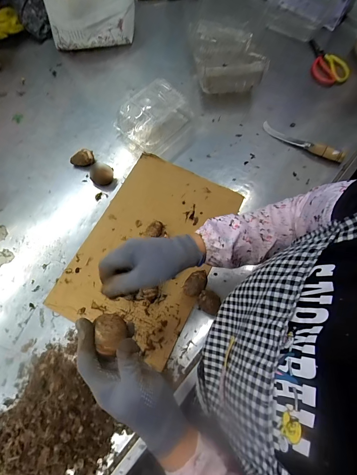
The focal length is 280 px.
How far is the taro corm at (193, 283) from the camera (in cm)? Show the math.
Opposite edges: (195, 271), (195, 297)
Physical span across the view ≈ 5.2 cm
Apparent span = 297 - 271 = 26 px
Distance from the camera = focal length * physical span / apparent span = 280 * 5.2 / 26 = 56.0 cm
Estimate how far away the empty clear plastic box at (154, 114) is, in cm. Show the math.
Opposite edges: (127, 145), (185, 98)
Physical span across the view ≈ 18.6 cm
Apparent span = sqrt((185 - 127)^2 + (145 - 98)^2) = 75 px
Distance from the camera = focal length * physical span / apparent span = 280 * 18.6 / 75 = 69.4 cm
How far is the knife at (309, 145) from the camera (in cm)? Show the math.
Opposite edges: (262, 127), (343, 159)
Physical span across the view ≈ 21.6 cm
Apparent span = sqrt((343 - 262)^2 + (159 - 127)^2) = 87 px
Distance from the camera = focal length * physical span / apparent span = 280 * 21.6 / 87 = 69.5 cm
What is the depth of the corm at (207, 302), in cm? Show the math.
Opposite edges: (198, 295), (219, 308)
Physical span across the view ≈ 4.8 cm
Apparent span = sqrt((219 - 198)^2 + (308 - 295)^2) = 25 px
Distance from the camera = focal length * physical span / apparent span = 280 * 4.8 / 25 = 53.8 cm
